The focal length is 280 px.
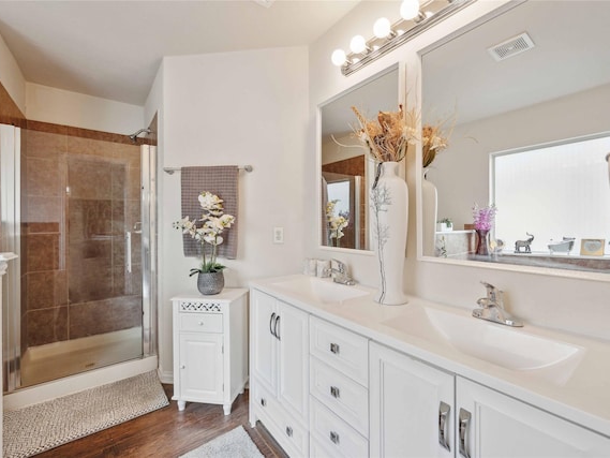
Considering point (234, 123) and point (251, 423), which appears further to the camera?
point (234, 123)

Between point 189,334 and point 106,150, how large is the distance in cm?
197

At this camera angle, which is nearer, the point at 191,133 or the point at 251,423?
the point at 251,423

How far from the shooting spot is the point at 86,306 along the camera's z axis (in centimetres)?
265

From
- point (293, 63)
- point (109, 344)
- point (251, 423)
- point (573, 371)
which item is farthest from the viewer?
point (109, 344)

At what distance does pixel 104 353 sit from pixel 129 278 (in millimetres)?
652

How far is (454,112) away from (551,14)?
0.39 meters

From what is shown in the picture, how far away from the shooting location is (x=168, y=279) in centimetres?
219

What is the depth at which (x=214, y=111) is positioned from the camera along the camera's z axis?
215 cm

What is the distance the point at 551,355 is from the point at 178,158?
7.71ft

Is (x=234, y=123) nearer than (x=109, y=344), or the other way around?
(x=234, y=123)

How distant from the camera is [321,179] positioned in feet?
6.25

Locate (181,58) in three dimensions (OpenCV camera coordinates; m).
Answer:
(-0.95, -1.32, 2.18)

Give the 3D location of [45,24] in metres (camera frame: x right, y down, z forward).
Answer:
(-1.66, -1.31, 1.83)

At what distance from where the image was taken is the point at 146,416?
1.76m

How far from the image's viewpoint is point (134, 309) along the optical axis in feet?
8.54

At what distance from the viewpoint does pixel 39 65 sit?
91.8 inches

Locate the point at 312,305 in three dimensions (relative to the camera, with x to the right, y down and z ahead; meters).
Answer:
(0.03, 0.32, 1.19)

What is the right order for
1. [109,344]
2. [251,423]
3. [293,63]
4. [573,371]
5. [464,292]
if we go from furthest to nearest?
[109,344] > [293,63] > [251,423] > [464,292] > [573,371]

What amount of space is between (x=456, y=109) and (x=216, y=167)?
5.17 ft

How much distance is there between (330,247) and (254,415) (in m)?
1.10

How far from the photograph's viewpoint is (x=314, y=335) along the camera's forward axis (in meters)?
1.19

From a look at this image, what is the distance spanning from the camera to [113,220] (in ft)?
8.82
